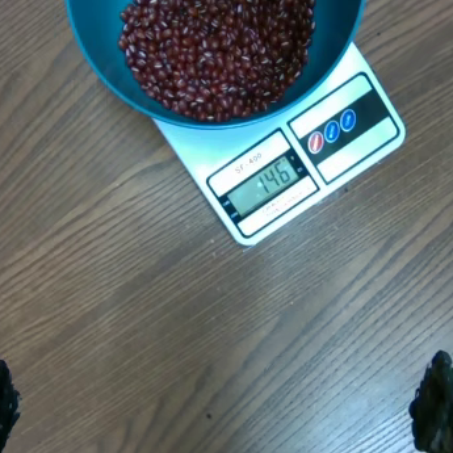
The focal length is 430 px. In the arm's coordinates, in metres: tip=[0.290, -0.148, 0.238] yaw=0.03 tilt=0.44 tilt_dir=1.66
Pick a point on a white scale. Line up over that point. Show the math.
White scale: pixel (267, 167)
Going straight down, the gripper lands at: (231, 271)
Offset right in the image ≈ 0.027 m
Offset up in the image ≈ 0.081 m
Image right, in the arm's axes = (cos(yaw), sin(yaw)) = (cos(0.03), sin(0.03)) = (1.000, 0.030)
Image up, in the arm's axes = (-sin(yaw), cos(yaw)) = (-0.030, 1.000)
Move = offset right · image right + offset up · image up = 0.027 · (1.000, 0.030) + 0.081 · (-0.030, 1.000) = (0.025, 0.082) m
New position = tip + move = (0.290, -0.148) + (0.025, 0.082) = (0.315, -0.066) m
Distance to move = √(0.025² + 0.082²) = 0.086 m
Lined up already (within 0.02 m)? 0.086 ≥ 0.02, so no
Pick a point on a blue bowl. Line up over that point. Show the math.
Blue bowl: pixel (100, 55)
Going straight down, the gripper lands at: (231, 271)
Offset right in the image ≈ -0.078 m
Offset up in the image ≈ 0.138 m
Image right, in the arm's axes = (cos(yaw), sin(yaw)) = (cos(0.03), sin(0.03)) = (1.000, 0.030)
Image up, in the arm's axes = (-sin(yaw), cos(yaw)) = (-0.030, 1.000)
Move = offset right · image right + offset up · image up = -0.078 · (1.000, 0.030) + 0.138 · (-0.030, 1.000) = (-0.082, 0.136) m
New position = tip + move = (0.290, -0.148) + (-0.082, 0.136) = (0.208, -0.012) m
Distance to move = √((-0.082)² + 0.136²) = 0.159 m
Lined up already (within 0.02 m)? 0.159 ≥ 0.02, so no
